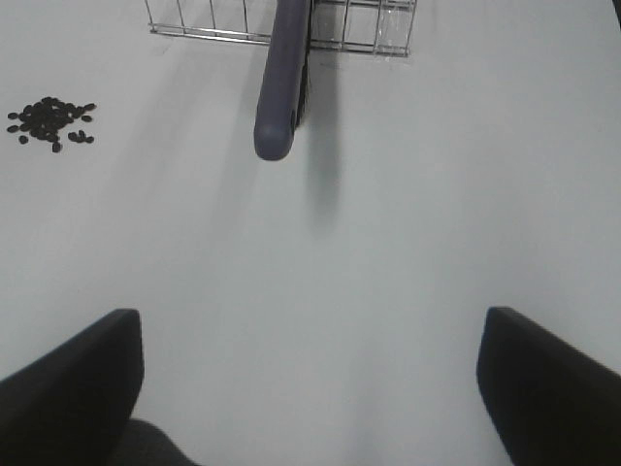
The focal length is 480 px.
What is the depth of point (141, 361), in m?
0.12
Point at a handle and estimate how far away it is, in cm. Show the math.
Location: (277, 109)
Opposite edges: (263, 76), (301, 82)
Apparent span = sqrt((301 - 263)^2 + (82 - 76)^2) = 38 px
True span ≈ 2.9 cm
Depth = focal length * true span / apparent span = 480 * 2.9 / 38 = 36.6 cm
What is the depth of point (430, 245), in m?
0.44
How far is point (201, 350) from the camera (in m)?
0.39
